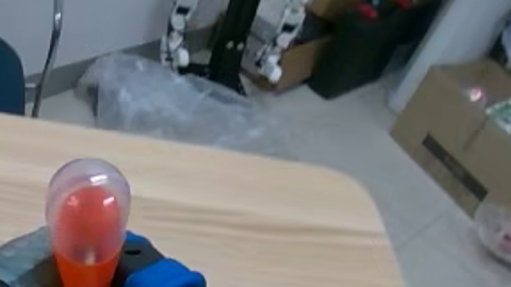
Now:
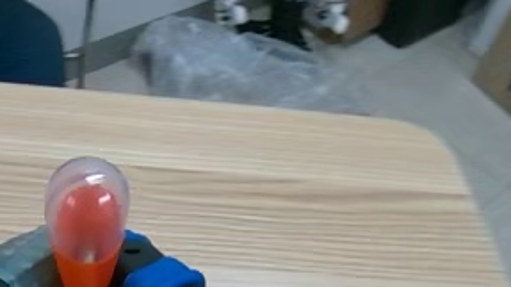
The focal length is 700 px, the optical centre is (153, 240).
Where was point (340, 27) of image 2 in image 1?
[275, 76]
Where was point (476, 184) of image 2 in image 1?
[391, 228]
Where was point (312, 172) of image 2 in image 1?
[257, 207]
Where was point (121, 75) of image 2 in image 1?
[69, 105]
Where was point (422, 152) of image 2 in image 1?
[347, 196]
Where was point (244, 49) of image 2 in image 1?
[186, 89]
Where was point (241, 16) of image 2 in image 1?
[183, 59]
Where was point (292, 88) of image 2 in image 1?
[228, 129]
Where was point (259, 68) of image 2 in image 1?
[198, 108]
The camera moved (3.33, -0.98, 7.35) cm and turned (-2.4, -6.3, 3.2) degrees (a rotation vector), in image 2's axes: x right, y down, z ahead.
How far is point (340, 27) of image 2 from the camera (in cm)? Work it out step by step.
In image 1: (275, 76)
Lens distortion: small
With the camera's turn undone = (275, 76) rotated by (2.4, 6.3, -3.2) degrees = (347, 31)
Disparity in x = 347 − 340 = 7 px, too small to triangulate
Estimated depth ≈ 176.9 cm
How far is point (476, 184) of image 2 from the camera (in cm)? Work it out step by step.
In image 1: (391, 228)
Lens distortion: small
With the camera's turn undone = (391, 228) rotated by (2.4, 6.3, -3.2) degrees = (479, 181)
Disparity in x = 479 − 476 = 3 px, too small to triangulate
Estimated depth ≈ 166.3 cm
